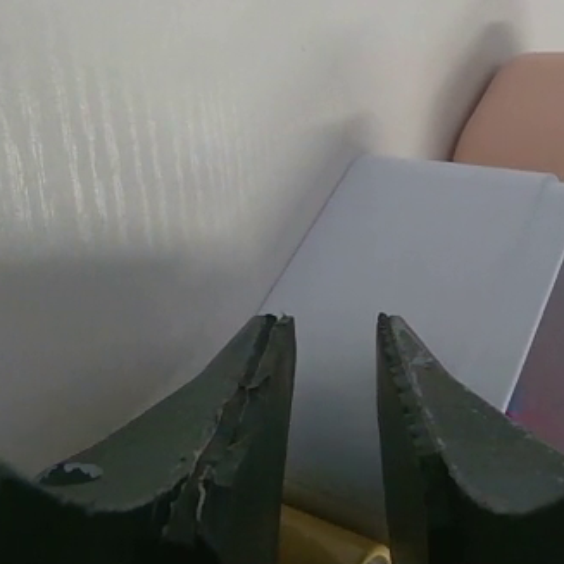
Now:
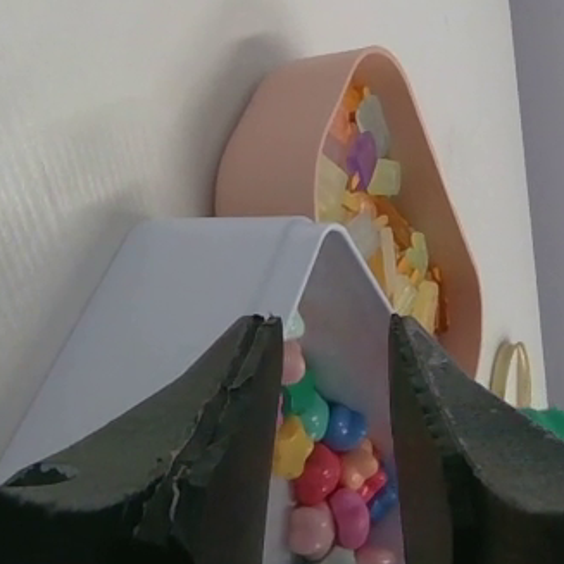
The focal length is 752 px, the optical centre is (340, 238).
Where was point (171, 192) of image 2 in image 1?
[422, 153]
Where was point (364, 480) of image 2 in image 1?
hidden
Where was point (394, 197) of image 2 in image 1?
out of view
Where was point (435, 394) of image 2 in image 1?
on the gripper
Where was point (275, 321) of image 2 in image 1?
on the gripper
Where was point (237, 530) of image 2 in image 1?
on the gripper
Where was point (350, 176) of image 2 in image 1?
out of view
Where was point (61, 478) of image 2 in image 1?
on the gripper
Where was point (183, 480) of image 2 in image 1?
on the gripper
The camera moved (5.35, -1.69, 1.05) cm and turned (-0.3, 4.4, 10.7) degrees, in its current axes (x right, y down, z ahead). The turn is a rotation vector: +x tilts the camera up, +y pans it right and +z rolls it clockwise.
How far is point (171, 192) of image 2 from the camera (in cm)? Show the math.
Match in image 1: (422, 153)
Lens distortion: small
Corrected for the turn = (422, 153) rotated by (0.3, -4.4, -10.7) degrees = (347, 141)
Shift in x = 347 - 171 = 176 px
Pixels from centre = 347 - 340 = 7 px
Depth = (focal length * move right - pixels from centre * move ahead) / shift = (752 * 5.35 - 7 * 1.05) / 176 = (4023.2 - 7.35) / 176 = 4015.85 / 176 = 22.8 cm
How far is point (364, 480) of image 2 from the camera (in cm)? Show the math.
Match in image 1: hidden, so can't triangulate
Estimated depth ~ 30.4 cm
